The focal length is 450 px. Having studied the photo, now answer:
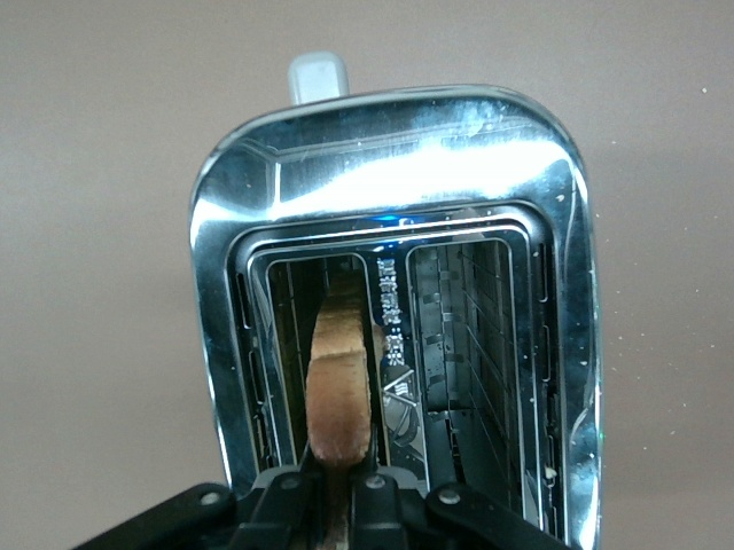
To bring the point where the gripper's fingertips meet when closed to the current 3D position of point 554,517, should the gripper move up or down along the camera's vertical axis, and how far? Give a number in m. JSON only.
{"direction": "down", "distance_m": 0.032}

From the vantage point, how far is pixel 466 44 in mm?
317

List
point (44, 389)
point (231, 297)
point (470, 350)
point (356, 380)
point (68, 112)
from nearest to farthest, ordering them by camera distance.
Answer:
point (356, 380) < point (231, 297) < point (470, 350) < point (68, 112) < point (44, 389)

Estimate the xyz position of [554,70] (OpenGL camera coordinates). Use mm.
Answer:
(132, 150, -316)

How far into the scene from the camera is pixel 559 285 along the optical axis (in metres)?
0.158

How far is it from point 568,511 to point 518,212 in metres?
0.119

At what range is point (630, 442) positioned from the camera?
359mm

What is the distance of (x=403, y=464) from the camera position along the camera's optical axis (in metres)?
0.176

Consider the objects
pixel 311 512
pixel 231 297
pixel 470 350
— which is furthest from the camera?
pixel 470 350

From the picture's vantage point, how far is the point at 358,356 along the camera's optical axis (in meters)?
0.146

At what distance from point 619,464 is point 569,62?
318 millimetres

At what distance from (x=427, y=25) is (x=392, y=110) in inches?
8.15

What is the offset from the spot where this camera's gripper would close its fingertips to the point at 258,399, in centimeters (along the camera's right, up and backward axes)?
(-3.4, 1.5, -1.2)

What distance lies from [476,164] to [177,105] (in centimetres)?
27.5

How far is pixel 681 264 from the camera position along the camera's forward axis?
0.333 metres

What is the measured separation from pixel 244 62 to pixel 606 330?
34.3 centimetres

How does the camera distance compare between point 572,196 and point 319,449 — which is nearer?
point 319,449

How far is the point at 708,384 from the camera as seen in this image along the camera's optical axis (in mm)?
347

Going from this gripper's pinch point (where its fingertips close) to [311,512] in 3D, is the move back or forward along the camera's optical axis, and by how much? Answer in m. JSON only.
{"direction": "back", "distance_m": 0.048}

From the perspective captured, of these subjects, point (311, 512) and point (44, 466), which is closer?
point (311, 512)

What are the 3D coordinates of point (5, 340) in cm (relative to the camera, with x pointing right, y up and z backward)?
(-31.2, -5.2, -37.6)

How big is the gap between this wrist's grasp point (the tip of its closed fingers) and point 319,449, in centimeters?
3.8

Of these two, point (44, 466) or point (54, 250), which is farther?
point (44, 466)

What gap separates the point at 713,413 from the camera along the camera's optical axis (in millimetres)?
351

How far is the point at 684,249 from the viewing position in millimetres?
331

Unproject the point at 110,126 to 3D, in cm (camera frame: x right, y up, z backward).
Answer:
(-20.1, 11.8, -34.1)

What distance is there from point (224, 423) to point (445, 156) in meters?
0.133
